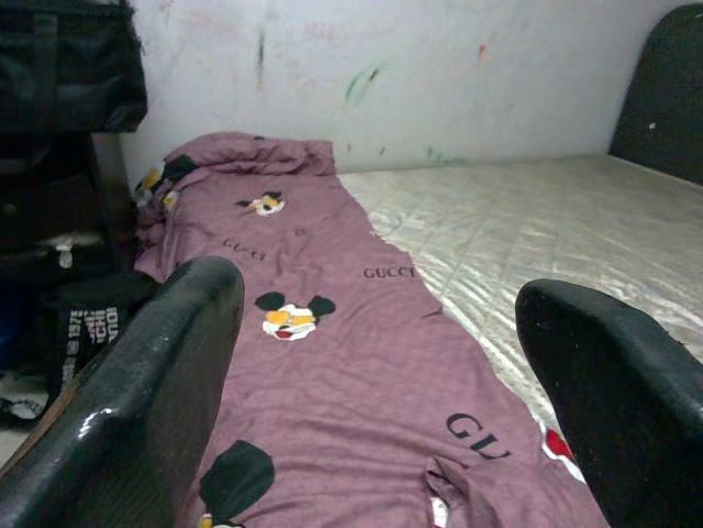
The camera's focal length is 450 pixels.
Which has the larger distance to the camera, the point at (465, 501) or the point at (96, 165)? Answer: The point at (96, 165)
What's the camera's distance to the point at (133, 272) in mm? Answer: 1036 mm
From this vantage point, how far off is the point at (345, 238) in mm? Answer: 1000 mm
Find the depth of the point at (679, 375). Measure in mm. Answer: 61 mm
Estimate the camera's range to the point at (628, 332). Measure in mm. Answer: 70 mm
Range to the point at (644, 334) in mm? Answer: 70 mm
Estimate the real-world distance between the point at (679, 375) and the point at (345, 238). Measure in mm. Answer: 943 mm
